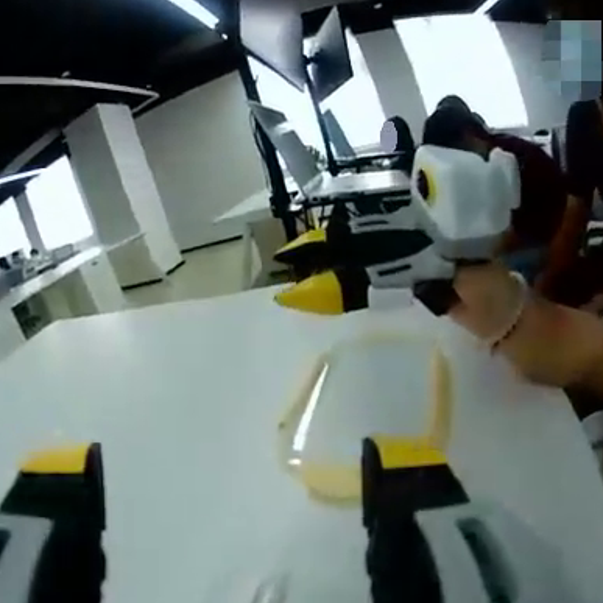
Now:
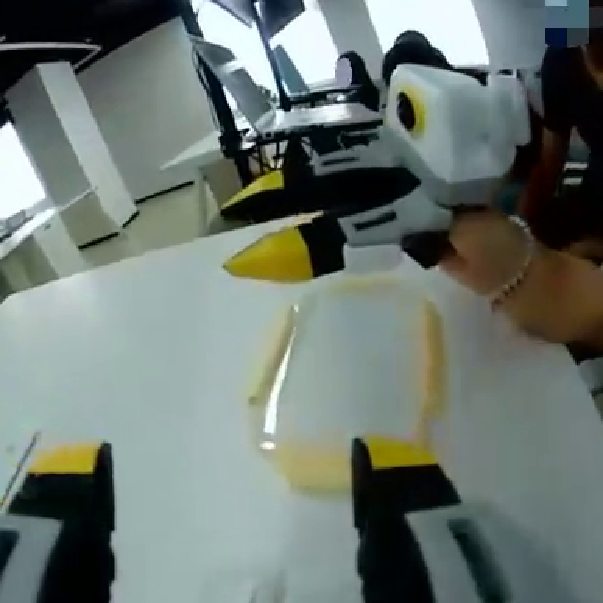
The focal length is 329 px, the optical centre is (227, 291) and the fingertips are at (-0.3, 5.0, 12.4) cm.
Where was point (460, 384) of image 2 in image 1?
[466, 418]
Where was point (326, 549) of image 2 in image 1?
[338, 551]
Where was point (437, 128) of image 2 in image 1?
[444, 197]
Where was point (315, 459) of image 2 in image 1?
[336, 474]
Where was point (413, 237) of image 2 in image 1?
[423, 284]
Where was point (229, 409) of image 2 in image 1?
[262, 431]
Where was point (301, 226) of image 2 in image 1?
[336, 271]
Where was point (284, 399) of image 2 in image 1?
[311, 425]
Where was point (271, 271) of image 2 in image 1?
[310, 304]
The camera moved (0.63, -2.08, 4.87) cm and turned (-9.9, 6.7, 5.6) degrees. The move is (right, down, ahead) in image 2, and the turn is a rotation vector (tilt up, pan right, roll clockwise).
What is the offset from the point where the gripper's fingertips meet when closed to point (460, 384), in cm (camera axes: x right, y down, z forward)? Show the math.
In image 1: (466, 418)
Lens distortion: too large to triangulate
Depth by eye ≈ 19.7 cm
Right of the camera ≈ 17.8 cm
Down from the camera ≈ 7.1 cm
From the fingertips = (right, down, depth) − fingertips = (17.8, 7.1, 19.7) − (-0.3, 5.0, 12.4) = (18.1, 2.1, 7.3) cm
Between the fingers? no
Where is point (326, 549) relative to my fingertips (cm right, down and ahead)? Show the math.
In image 1: (338, 551)
Lens distortion: noticeable, but triangulation still works here
Corrected for the turn = (338, 551) rotated by (9.9, -6.7, -5.6) degrees = (306, 454)
Parallax in y = 454 − 549 = -95 px
Pixels from centre = 454 − 291 = 163 px
Depth = (focal length × move down − pixels from centre × move ahead) / parallax = (329 × (-2.08) − 163 × 4.87) / (-95) = (-684.32 − 793.81) / (-95) = -1478.13 / (-95) = 15.6 cm
Right of the camera ≈ 6.4 cm
Down from the camera ≈ 16.6 cm
From the fingertips = (right, down, depth) − fingertips = (6.4, 16.6, 15.6) − (-0.3, 5.0, 12.4) = (6.7, 11.6, 3.2) cm
Between the fingers? no
